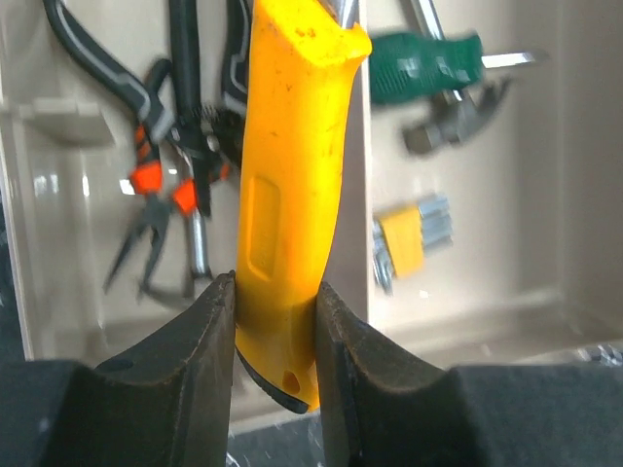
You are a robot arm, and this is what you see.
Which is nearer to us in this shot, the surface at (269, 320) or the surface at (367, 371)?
the surface at (367, 371)
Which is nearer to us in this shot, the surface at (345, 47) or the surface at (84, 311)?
the surface at (345, 47)
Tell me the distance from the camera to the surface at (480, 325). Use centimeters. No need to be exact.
24 centimeters
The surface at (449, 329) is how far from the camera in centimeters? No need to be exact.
24 centimeters
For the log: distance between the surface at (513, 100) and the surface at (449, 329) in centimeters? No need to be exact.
13 centimeters
